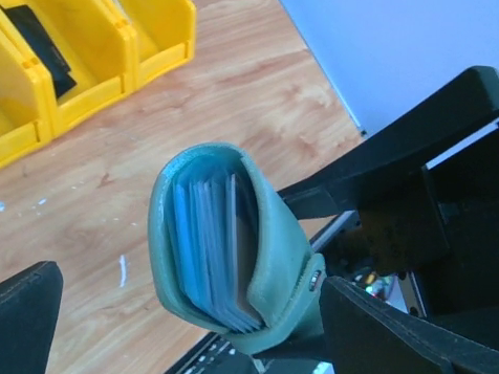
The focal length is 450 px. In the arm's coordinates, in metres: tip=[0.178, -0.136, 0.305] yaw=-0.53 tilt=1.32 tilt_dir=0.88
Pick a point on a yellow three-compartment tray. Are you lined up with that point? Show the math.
Yellow three-compartment tray: at (126, 41)
Where the gripper would land, going straight down: (163, 285)
Gap right in the image ~ 0.052 m, ignoring height (the point only appears left of the landing spot because of the viewpoint)
Gap up in the image ~ 0.309 m
Image right, in the arm's axes = (cos(yaw), sin(yaw)) = (cos(-0.53), sin(-0.53)) = (0.863, -0.506)
Image up, in the arm's axes = (-sin(yaw), cos(yaw)) = (0.506, 0.863)
Move = gap right * image right + gap up * image up = 0.052 * (0.863, -0.506) + 0.309 * (0.506, 0.863) = (0.201, 0.240) m
Target = tip + move = (0.178, -0.136) + (0.201, 0.240) = (0.379, 0.104) m
Length of the move = sqrt(0.201**2 + 0.240**2) = 0.313 m
Lined up (within 0.02 m)? 0.313 >= 0.02, so no
